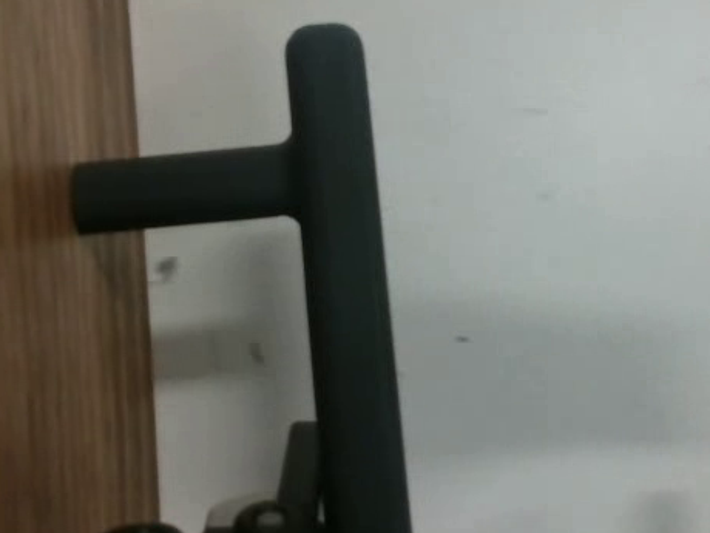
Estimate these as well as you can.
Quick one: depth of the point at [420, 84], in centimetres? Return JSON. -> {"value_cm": 25.5}
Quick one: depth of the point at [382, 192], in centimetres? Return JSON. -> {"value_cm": 25.0}
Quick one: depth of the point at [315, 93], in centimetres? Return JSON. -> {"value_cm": 14.4}
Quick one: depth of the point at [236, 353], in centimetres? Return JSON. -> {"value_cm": 24.4}
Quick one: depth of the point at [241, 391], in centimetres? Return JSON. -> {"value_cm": 24.2}
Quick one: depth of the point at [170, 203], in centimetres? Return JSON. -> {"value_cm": 15.5}
